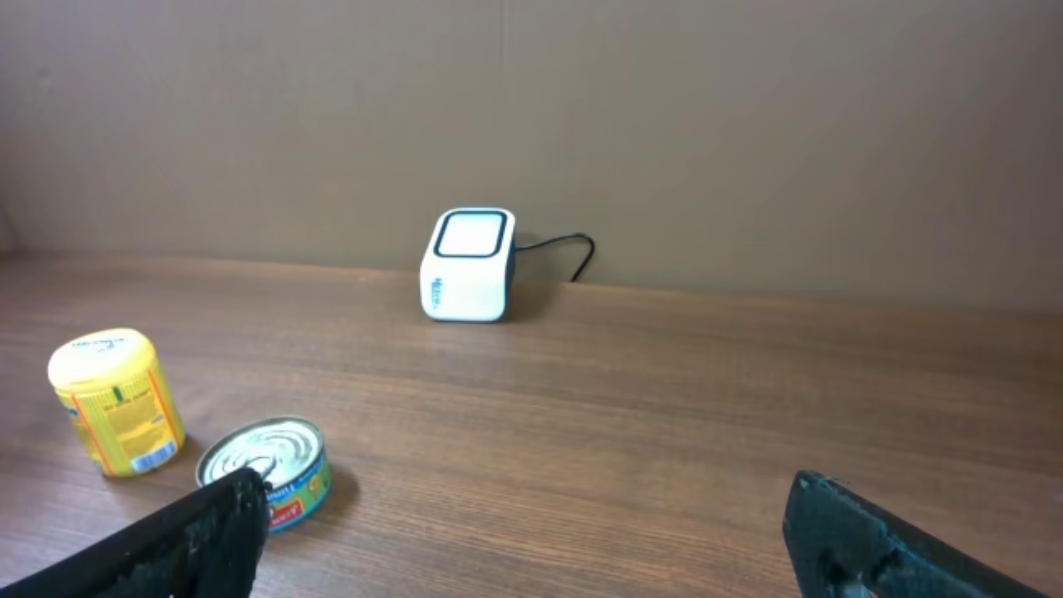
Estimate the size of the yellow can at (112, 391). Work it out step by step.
Actual span ≈ 9.8 cm
Opposite edges: (91, 335), (142, 472)
Span in the image = √((142 - 91)² + (472 - 335)²) = 146 px
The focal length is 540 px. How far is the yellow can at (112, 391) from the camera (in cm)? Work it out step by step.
Depth = focal length × actual span / span in the image = 540 × 9.8 / 146 = 36.2 cm
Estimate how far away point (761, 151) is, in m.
0.553
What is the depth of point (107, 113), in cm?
72.9
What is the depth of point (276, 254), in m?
0.761
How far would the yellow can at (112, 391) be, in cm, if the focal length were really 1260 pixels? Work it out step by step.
Depth = focal length × actual span / span in the image = 1260 × 9.8 / 146 = 84.6 cm
